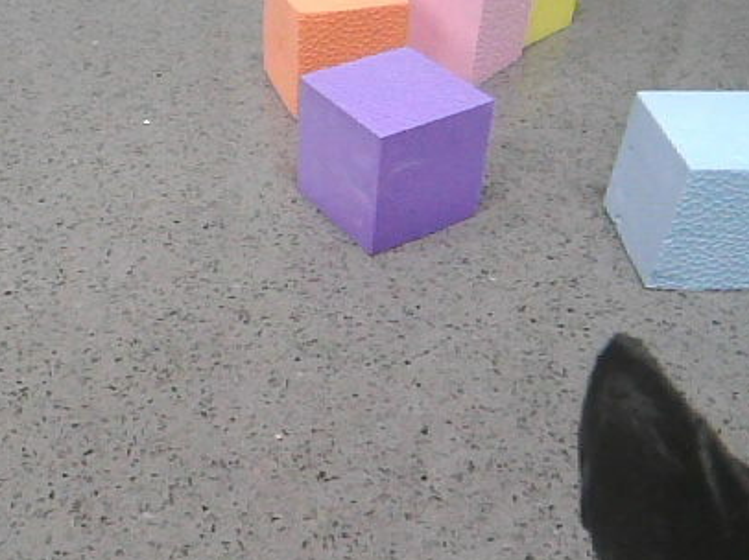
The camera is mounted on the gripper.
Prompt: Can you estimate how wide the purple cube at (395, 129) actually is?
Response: approximately 3.2 in

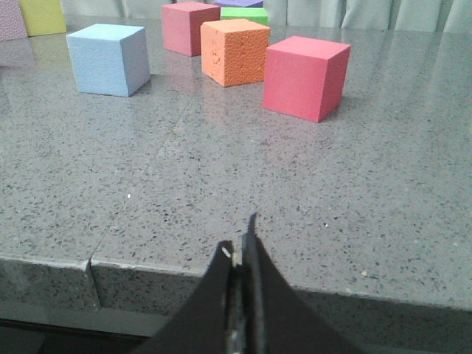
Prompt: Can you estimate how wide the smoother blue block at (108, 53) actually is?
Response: approximately 3.2 in

